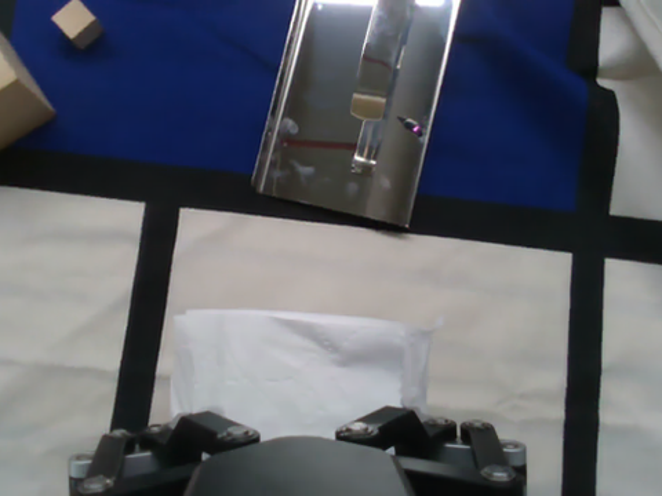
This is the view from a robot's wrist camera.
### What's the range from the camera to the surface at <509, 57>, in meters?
roughly 0.40 meters

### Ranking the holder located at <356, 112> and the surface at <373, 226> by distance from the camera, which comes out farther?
the surface at <373, 226>

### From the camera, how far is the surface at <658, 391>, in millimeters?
roughly 383 millimeters

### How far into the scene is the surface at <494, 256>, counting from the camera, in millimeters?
roughly 388 millimeters

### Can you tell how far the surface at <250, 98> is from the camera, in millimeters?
roughly 391 millimeters

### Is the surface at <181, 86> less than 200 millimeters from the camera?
no

